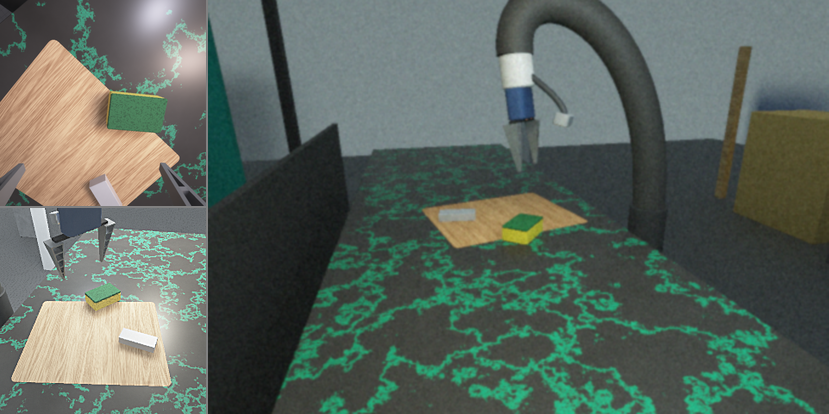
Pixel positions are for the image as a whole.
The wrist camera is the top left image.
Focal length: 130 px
### the depth at the sponge at <135, 112>?
0.200 meters

### the depth at the block at <104, 191>?
0.248 meters

### the depth at point <142, 108>?
0.199 meters

### the depth at point <109, 184>?
0.254 meters

### the depth at point <38, 190>?
0.263 meters

### the depth at point <90, 19>?
0.200 meters

### Depth to point <130, 119>, please.
0.202 meters

### I'd like the distance from the camera to point <137, 181>.
0.268 meters

